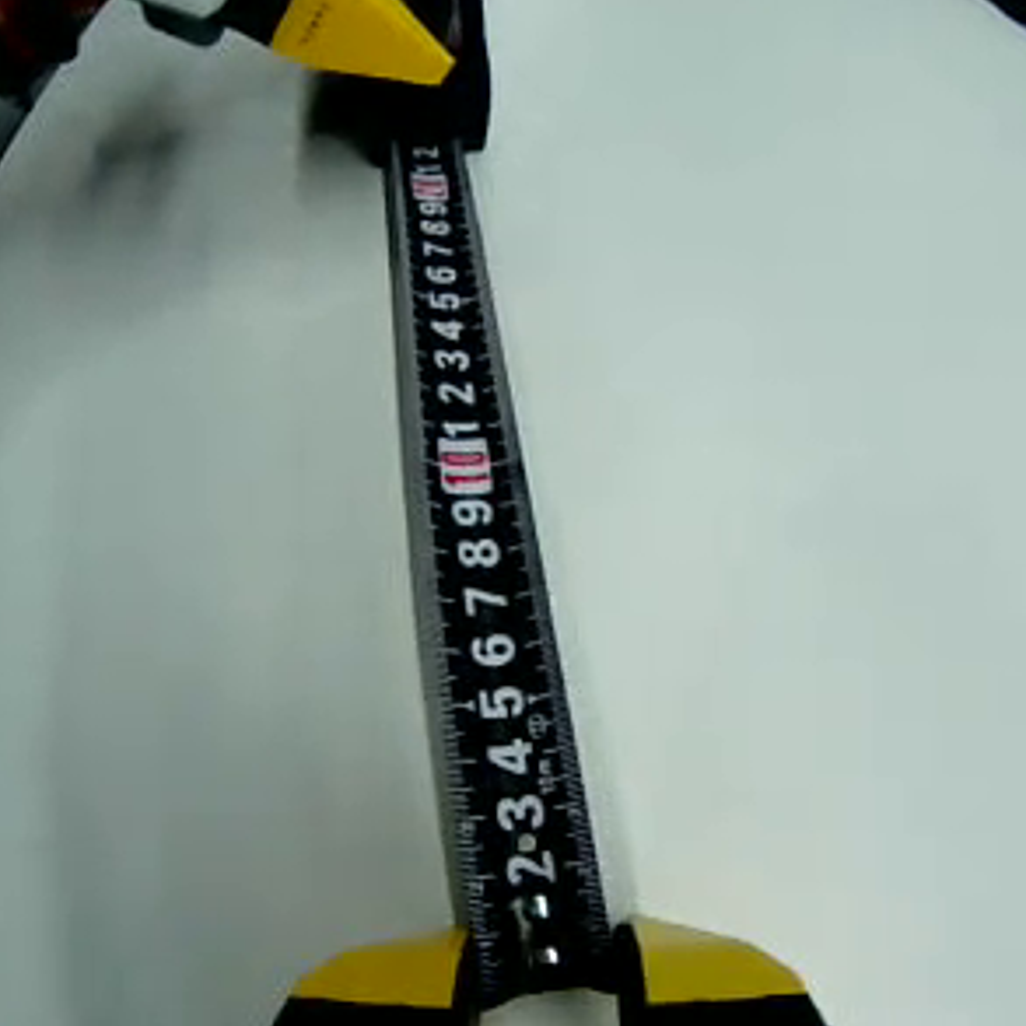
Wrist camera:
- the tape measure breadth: 2 cm
